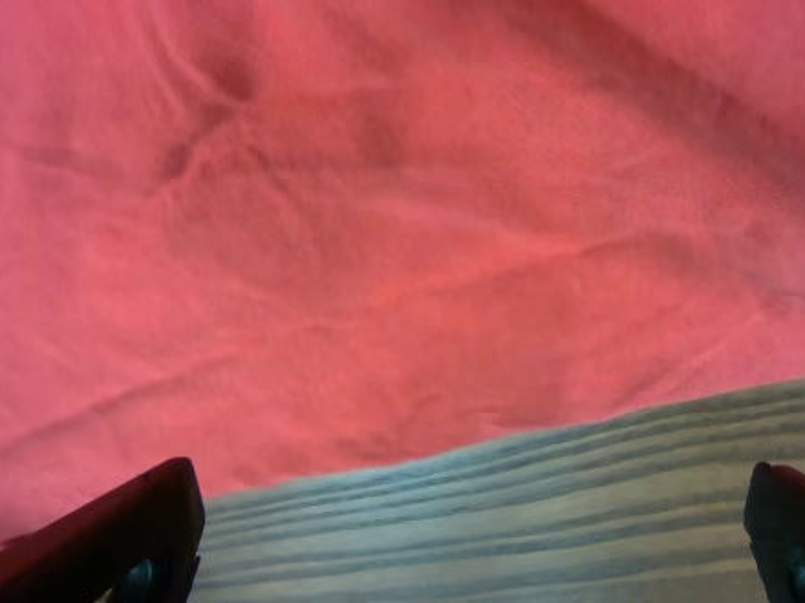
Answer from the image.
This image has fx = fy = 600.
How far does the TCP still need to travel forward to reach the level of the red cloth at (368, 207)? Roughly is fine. 8 cm from the fingertips.
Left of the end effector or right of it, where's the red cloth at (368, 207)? Left!
